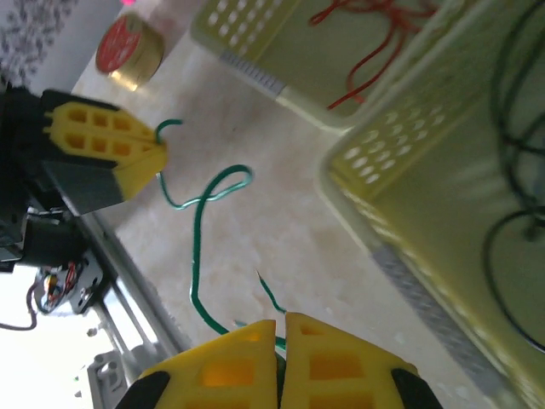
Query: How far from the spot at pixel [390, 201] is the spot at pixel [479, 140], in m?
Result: 0.07m
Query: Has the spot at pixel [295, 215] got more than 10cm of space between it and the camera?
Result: yes
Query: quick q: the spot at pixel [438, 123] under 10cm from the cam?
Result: no
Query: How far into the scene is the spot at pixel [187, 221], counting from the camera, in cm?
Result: 37cm
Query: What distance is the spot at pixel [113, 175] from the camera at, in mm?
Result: 188mm
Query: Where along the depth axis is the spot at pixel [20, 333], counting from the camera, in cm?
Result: 48cm
